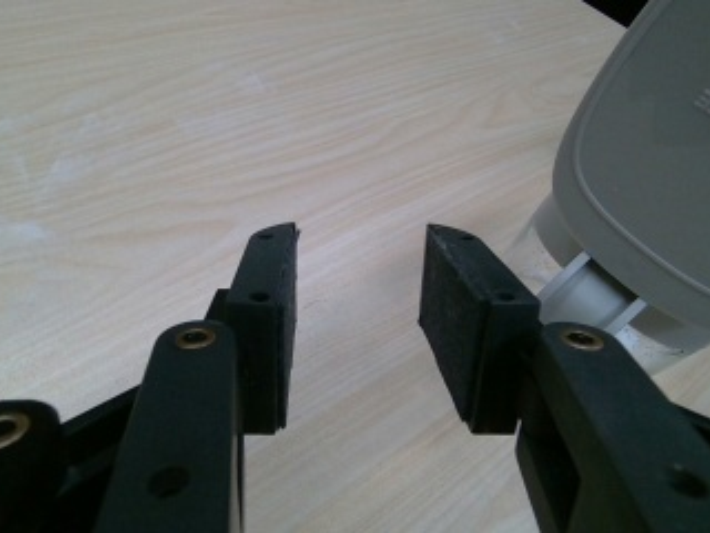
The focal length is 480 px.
Query: Estimate the camera's range to the point at (513, 89). (Unit: inches) Answer in a sentence.
Result: The camera depth at the point at (513, 89) is 15.3 in.
Query: In this picture, how far from the camera is the point at (662, 345), in inches? Answer in a sentence.
Result: The camera is separated from the point at (662, 345) by 6.4 in.
Query: nearer the camera? the point at (582, 165) or the point at (89, 129)
Answer in a sentence.
Result: Looking at the point at (582, 165) and the point at (89, 129), the camera sits closer to the point at (582, 165).
Query: Between the point at (183, 232) and the point at (89, 129), what's the distance, in inches? Answer in a sentence.
Result: The 3D distance between the point at (183, 232) and the point at (89, 129) comes to 3.5 in.
Query: The point at (342, 403) or the point at (267, 360), farther from camera? Answer in a sentence.
Result: Out of the point at (342, 403) and the point at (267, 360), the one further from the camera is the point at (342, 403).
